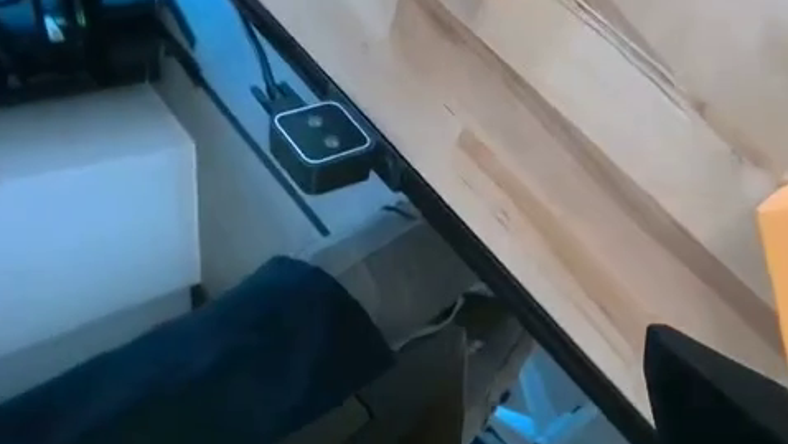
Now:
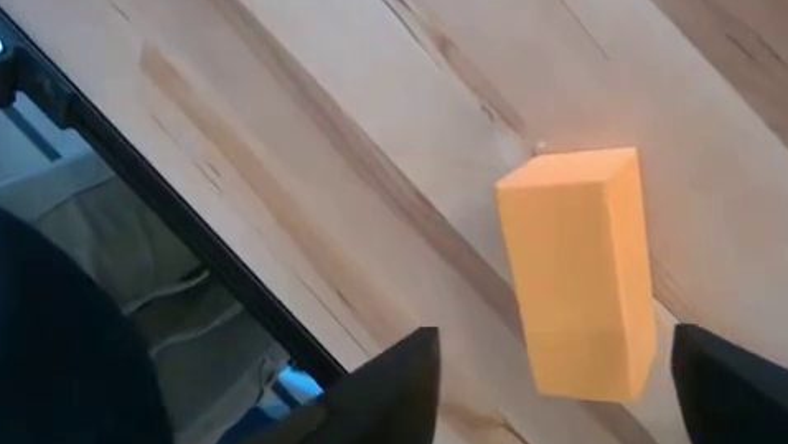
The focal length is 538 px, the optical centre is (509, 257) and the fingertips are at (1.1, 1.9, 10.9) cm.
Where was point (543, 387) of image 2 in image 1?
out of view
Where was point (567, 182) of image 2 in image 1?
out of view
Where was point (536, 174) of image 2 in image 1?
out of view
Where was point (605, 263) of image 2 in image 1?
out of view
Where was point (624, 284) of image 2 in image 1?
out of view
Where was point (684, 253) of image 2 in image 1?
out of view
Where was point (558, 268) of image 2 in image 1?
out of view
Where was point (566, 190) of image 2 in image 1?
out of view
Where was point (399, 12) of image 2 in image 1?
[665, 88]
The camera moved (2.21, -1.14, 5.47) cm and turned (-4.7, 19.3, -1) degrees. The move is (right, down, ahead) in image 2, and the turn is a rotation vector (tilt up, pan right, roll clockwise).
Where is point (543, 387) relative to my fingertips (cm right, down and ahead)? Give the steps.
In image 1: out of view, so can't triangulate
Depth by eye ≈ 14.8 cm
Right of the camera = (x − centre x) × depth ÷ focal length = (543 − 509) × 14.8 ÷ 538 = 0.9 cm
Down from the camera = (y − centre y) × depth ÷ focal length = (387 − 257) × 14.8 ÷ 538 = 3.6 cm
From the fingertips = (right, down, depth) − fingertips = (0.9, 3.6, 14.8) − (1.1, 1.9, 10.9) = (-0.2, 1.7, 3.9) cm
Between the fingers? no
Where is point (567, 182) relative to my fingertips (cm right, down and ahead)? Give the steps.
In image 1: out of view, so can't triangulate
Depth by eye ≈ 12.2 cm
Right of the camera = (x − centre x) × depth ÷ focal length = (567 − 509) × 12.2 ÷ 538 = 1.3 cm
Down from the camera = (y − centre y) × depth ÷ focal length = (182 − 257) × 12.2 ÷ 538 = -1.7 cm
From the fingertips = (right, down, depth) − fingertips = (1.3, -1.7, 12.2) − (1.1, 1.9, 10.9) = (0.2, -3.6, 1.3) cm
Between the fingers? no
